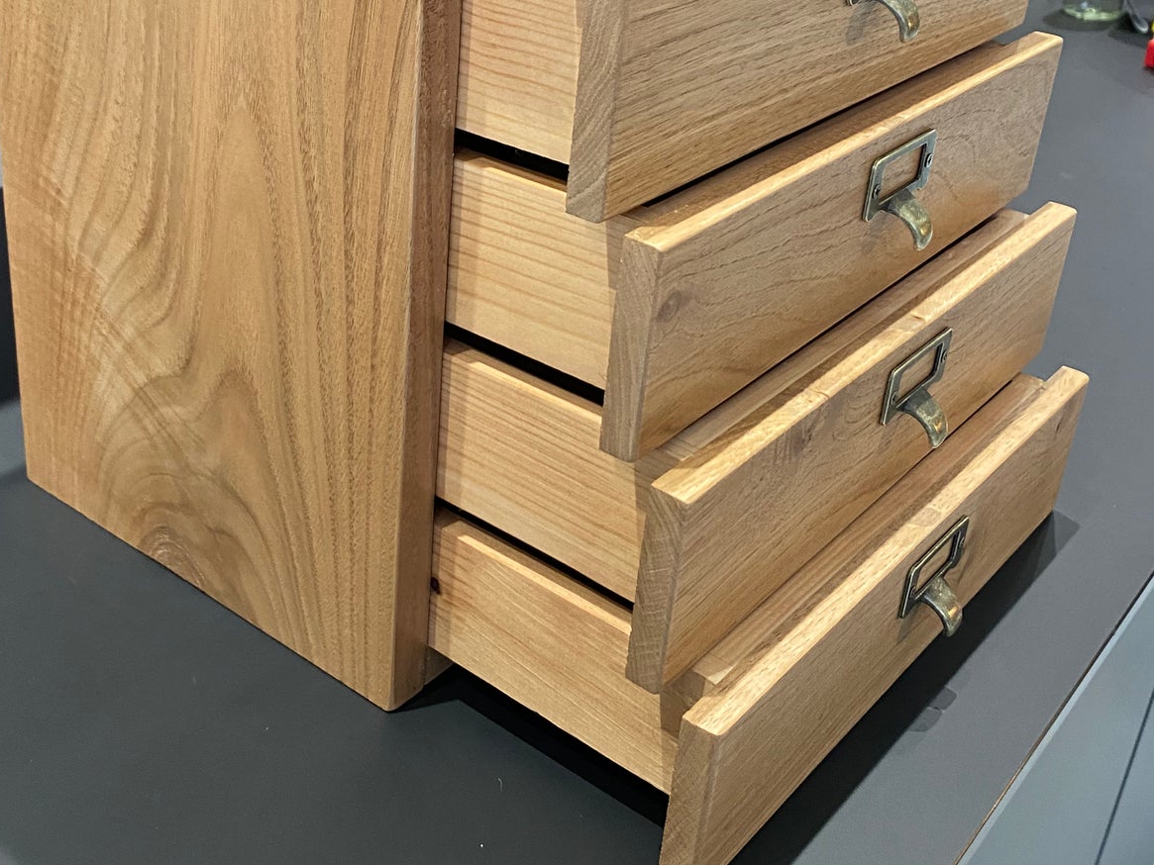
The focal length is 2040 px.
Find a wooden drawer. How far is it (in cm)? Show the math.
Location: (773, 652)
Edges: (550, 720), (1053, 503)
Size in the image = √((1053 - 550)² + (720 - 503)²) = 548 px
Real size ≈ 20.6 cm
Distance = focal length · real size / size in the image = 2040 · 20.6 / 548 = 76.7 cm
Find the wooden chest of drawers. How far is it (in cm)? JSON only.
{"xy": [525, 118], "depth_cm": 69.5}
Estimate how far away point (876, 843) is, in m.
0.756
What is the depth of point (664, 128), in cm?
67.3
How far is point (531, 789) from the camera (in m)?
0.780
